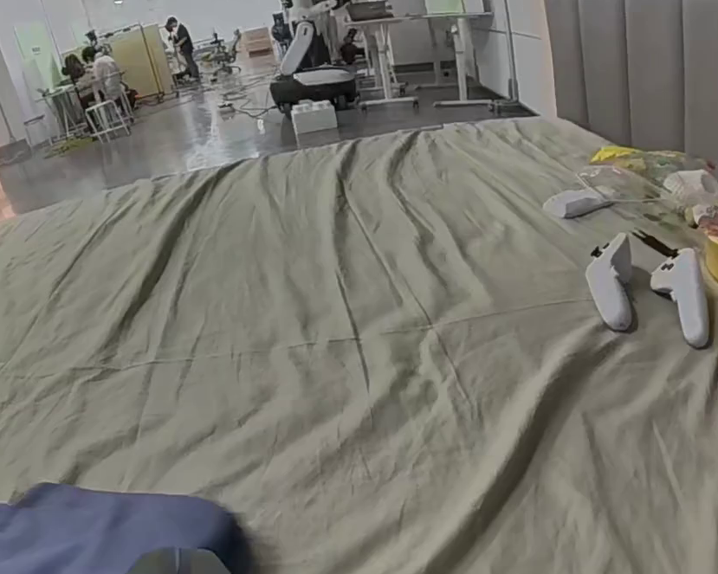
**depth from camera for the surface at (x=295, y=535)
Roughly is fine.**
12 in

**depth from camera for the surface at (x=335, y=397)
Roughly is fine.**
16 in

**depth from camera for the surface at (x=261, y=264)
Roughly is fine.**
25 in

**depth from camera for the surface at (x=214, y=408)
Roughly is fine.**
16 in

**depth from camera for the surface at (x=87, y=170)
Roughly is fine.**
157 in

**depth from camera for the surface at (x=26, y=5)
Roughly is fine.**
219 in

